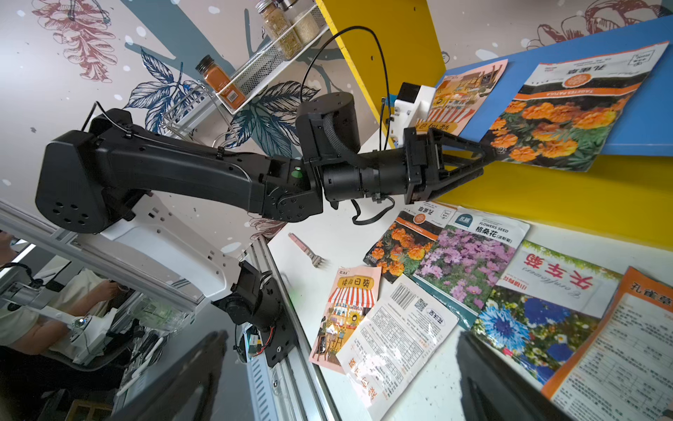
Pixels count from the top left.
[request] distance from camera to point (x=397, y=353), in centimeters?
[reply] 34.8 centimeters
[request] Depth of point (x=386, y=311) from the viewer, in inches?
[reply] 15.5 inches
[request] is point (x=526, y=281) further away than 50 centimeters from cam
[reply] no
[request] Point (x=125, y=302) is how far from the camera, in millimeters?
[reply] 1093 millimeters
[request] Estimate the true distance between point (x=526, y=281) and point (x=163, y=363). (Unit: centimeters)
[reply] 87.8 centimeters
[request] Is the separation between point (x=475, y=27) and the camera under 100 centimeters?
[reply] yes
